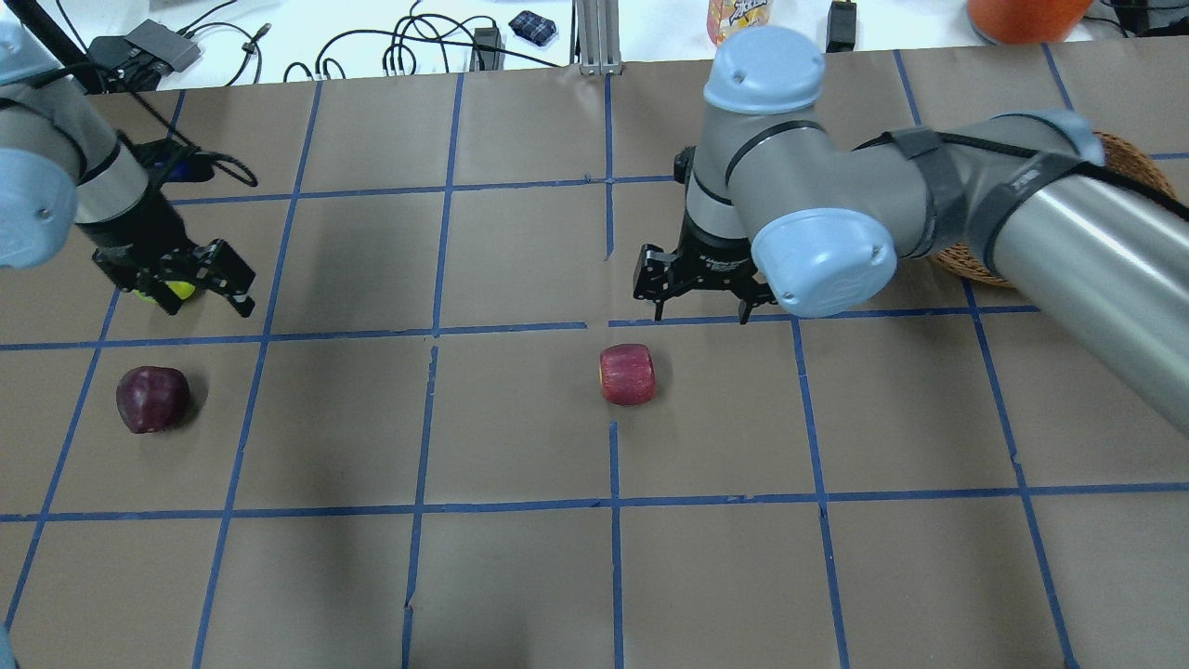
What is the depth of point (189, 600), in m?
0.767
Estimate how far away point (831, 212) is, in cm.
38.3
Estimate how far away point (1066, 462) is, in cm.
77.5
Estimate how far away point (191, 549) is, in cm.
79.2
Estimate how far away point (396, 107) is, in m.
1.068
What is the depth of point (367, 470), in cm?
82.0
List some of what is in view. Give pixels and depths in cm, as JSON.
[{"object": "aluminium frame post", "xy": [596, 21], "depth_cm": 97.3}, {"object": "grey usb hub", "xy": [169, 46], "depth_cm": 122.7}, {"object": "small dark blue pouch", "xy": [538, 30], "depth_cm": 120.3}, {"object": "black power adapter", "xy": [841, 17], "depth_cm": 117.7}]
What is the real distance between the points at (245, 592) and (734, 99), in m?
0.763
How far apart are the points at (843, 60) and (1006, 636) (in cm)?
85.0
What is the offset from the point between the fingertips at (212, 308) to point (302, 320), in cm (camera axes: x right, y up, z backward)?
2.5, -0.9, -17.1
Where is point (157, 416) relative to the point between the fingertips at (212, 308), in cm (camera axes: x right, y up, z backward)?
-10.9, -13.1, -6.9
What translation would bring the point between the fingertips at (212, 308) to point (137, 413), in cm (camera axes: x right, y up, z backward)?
-12.8, -12.7, -6.2
